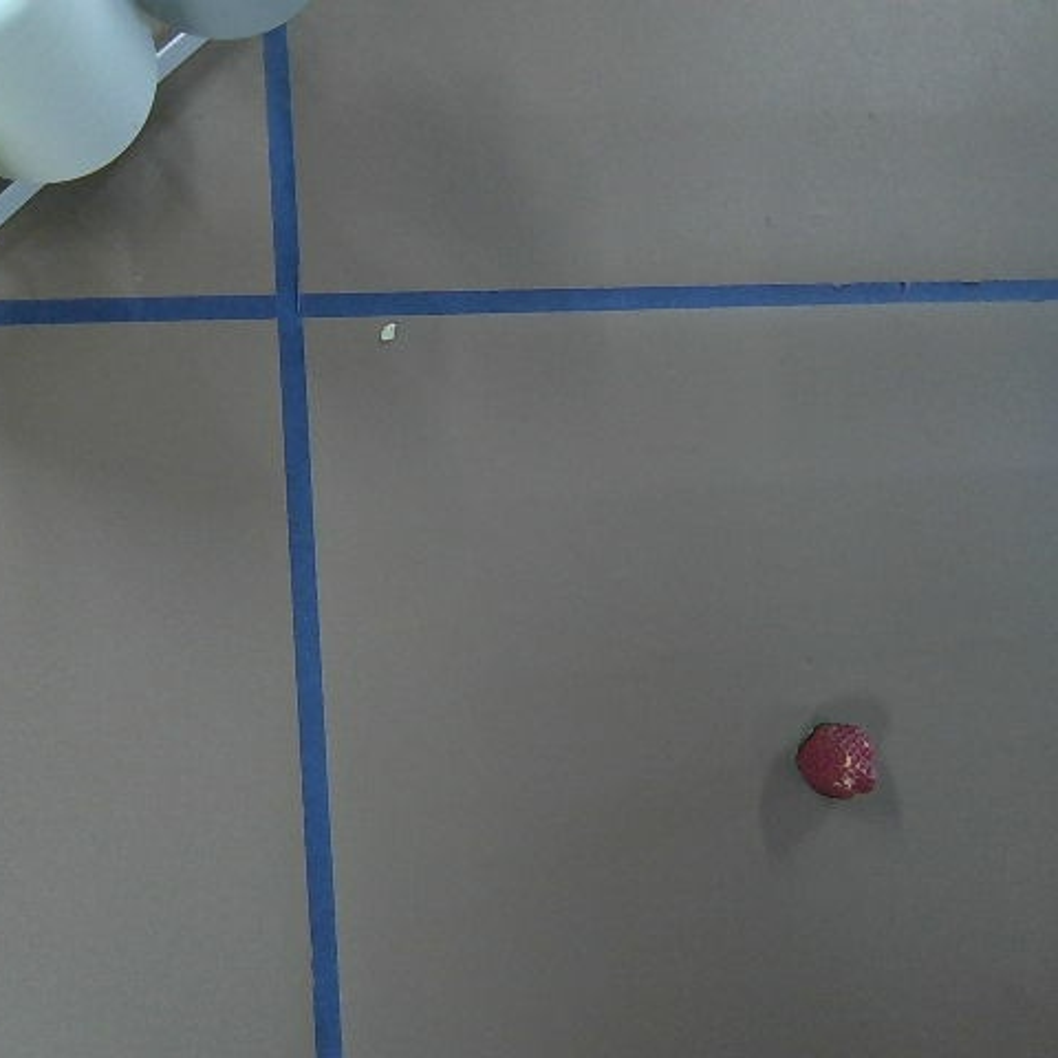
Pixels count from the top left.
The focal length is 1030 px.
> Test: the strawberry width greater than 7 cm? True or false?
false
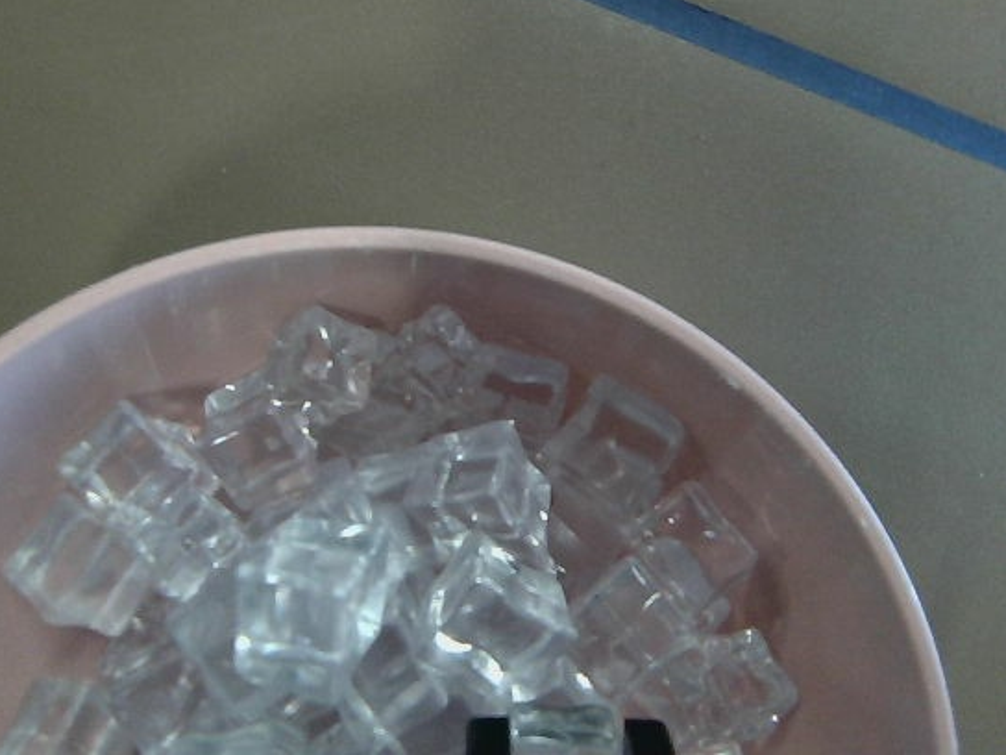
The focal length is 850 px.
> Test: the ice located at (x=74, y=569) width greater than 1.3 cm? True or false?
true
